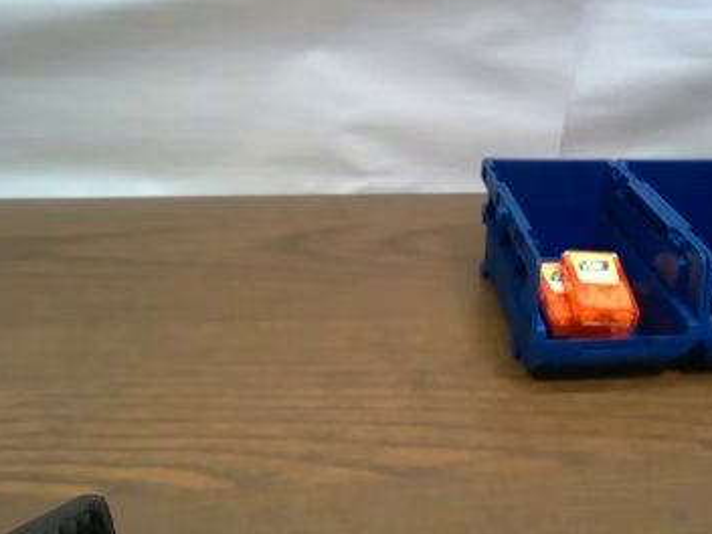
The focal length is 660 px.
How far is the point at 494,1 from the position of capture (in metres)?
0.526

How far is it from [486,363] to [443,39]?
0.933 feet

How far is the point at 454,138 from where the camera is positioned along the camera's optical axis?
581 millimetres

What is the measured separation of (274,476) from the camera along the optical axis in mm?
322

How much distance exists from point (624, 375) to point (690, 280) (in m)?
0.070

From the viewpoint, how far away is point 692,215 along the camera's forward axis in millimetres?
477

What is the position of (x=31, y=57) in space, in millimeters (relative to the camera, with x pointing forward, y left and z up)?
(561, 259, 168)

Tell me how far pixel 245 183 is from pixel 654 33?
375mm

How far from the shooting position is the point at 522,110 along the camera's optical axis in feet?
1.862

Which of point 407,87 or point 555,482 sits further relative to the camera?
point 407,87

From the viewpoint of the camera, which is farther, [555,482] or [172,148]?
[172,148]

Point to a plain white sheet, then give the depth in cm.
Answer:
(193, 57), 55.7 cm

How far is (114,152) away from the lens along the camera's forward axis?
597mm

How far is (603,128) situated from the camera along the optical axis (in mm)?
576

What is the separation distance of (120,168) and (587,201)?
1.316ft

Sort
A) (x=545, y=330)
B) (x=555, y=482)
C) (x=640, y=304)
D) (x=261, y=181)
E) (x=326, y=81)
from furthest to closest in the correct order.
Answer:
1. (x=261, y=181)
2. (x=326, y=81)
3. (x=640, y=304)
4. (x=545, y=330)
5. (x=555, y=482)

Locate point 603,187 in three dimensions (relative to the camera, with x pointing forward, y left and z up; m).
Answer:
(0.459, -0.178, 0.057)

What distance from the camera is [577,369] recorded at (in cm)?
38.6
